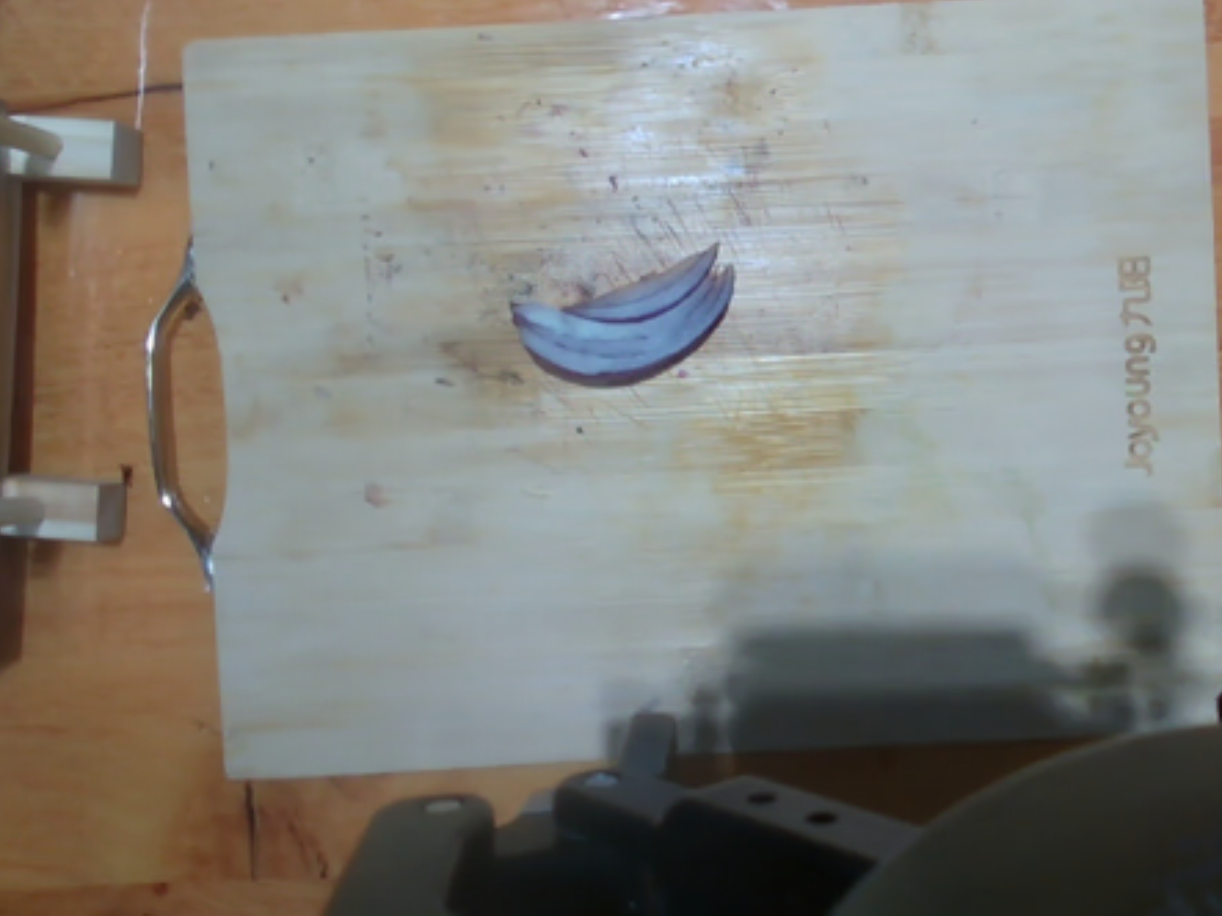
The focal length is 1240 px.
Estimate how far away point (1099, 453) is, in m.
0.408
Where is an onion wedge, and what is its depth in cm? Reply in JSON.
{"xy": [627, 329], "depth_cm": 40.2}
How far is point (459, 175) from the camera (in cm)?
40.6
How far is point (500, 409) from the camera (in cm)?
40.7
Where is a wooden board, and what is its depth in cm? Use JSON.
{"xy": [930, 252], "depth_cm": 40.5}
